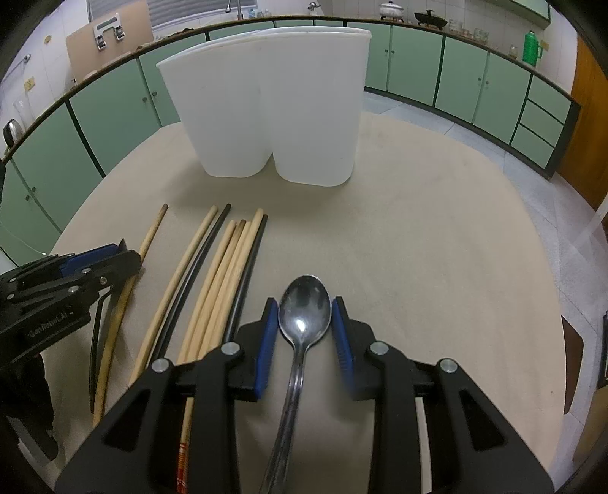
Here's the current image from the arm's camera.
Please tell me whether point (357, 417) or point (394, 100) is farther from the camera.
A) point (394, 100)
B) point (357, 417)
A) point (394, 100)

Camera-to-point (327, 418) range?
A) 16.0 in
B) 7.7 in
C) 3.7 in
C) 3.7 in

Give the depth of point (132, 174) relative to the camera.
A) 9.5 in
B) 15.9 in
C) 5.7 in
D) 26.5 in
A) 9.5 in

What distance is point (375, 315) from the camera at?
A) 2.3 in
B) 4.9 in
B) 4.9 in

